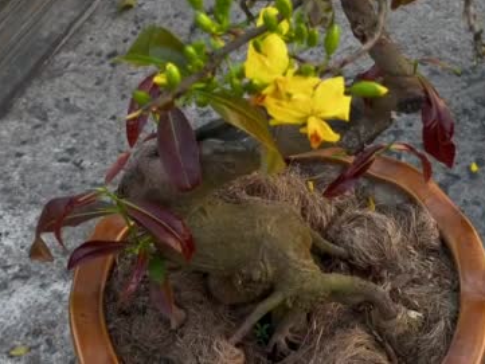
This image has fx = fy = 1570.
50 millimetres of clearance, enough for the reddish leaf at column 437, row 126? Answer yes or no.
Yes

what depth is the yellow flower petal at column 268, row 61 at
888 millimetres

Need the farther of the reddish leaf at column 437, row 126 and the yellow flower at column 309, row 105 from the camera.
The reddish leaf

